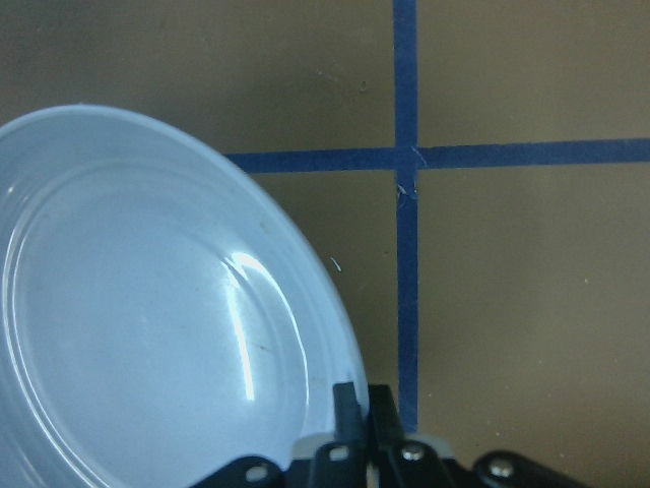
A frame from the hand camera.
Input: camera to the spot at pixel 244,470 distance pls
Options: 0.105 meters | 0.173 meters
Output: 0.105 meters
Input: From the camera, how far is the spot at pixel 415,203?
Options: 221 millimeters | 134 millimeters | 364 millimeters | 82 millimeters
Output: 221 millimeters
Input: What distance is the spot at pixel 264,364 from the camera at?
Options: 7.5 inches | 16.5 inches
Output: 7.5 inches
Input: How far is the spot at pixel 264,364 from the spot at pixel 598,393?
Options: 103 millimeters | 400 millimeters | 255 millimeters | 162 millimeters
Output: 162 millimeters
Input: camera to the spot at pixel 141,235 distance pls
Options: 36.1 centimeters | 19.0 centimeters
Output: 19.0 centimeters
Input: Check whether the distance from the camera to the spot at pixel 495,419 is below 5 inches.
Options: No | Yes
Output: No
